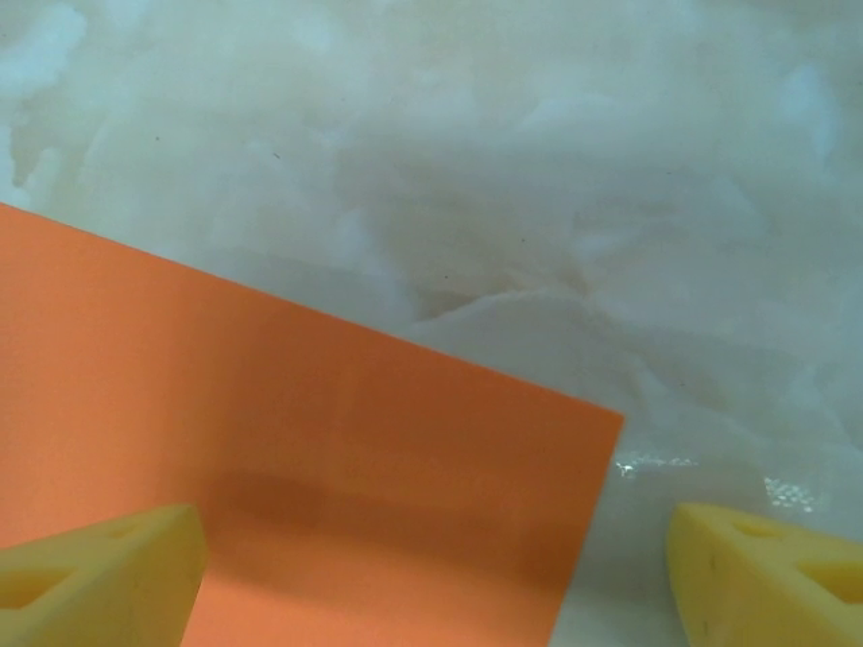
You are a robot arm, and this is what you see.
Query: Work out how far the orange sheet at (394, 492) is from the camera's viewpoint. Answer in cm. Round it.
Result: 10cm
